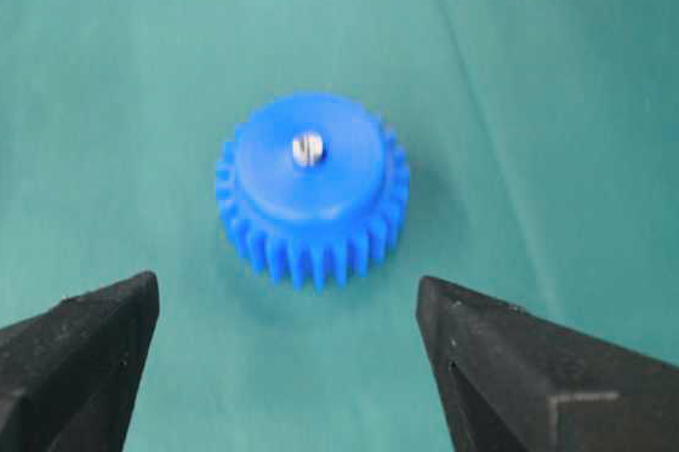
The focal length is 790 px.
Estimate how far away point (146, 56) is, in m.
0.387
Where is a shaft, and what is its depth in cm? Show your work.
Location: (308, 148)
Endpoints: (292, 149), (323, 149)
Span in pixels = 323 - 292 = 31 px
Actual span ≈ 1.2 cm
Depth = focal length × actual span / span in pixels = 790 × 1.2 / 31 = 30.6 cm
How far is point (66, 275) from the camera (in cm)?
33.8
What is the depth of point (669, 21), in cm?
37.8
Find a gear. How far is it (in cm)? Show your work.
Location: (313, 190)
Endpoints: (216, 190), (409, 190)
Span in pixels = 409 - 216 = 193 px
Actual span ≈ 7.7 cm
Depth = focal length × actual span / span in pixels = 790 × 7.7 / 193 = 31.5 cm
